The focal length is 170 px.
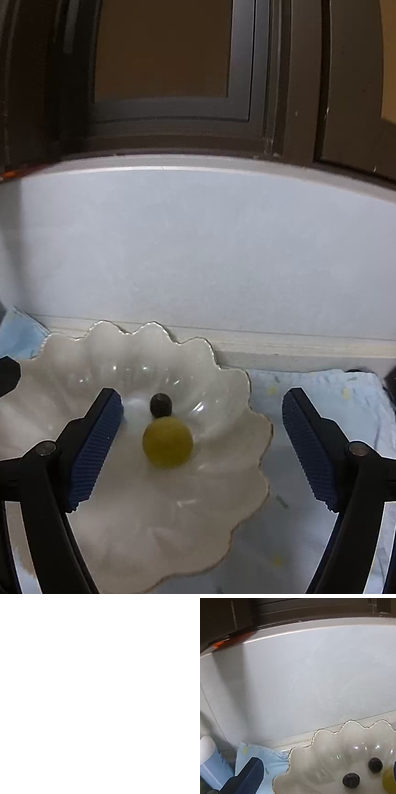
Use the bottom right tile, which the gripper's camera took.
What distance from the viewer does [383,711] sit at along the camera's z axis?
0.329 metres

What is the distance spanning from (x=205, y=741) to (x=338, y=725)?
0.248 meters

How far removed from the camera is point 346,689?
0.292 meters

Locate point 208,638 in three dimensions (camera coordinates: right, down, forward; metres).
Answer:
(-0.092, -0.058, 0.148)

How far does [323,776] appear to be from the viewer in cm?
27.6

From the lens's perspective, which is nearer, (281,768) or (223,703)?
(223,703)

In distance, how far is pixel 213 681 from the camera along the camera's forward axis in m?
0.251

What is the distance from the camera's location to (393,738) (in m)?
0.274

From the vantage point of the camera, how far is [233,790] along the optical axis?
0.075 m

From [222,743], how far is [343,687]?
0.256 m

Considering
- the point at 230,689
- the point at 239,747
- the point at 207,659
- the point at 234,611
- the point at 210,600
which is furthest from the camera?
the point at 239,747

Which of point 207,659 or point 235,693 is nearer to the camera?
point 207,659

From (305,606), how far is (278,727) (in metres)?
0.266

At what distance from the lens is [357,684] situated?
29.0 centimetres

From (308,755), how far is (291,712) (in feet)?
0.264

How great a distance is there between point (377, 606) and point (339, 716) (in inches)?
10.99

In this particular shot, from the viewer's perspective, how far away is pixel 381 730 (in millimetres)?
290

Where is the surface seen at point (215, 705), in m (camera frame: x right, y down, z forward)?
(-0.144, 0.012, 0.270)

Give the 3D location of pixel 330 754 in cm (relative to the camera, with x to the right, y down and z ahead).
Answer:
(5.8, 10.6, 29.4)

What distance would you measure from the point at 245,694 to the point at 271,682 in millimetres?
48

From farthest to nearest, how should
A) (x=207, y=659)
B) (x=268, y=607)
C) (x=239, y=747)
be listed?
1. (x=268, y=607)
2. (x=239, y=747)
3. (x=207, y=659)

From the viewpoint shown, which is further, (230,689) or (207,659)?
(230,689)

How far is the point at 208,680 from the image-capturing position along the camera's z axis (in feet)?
0.815
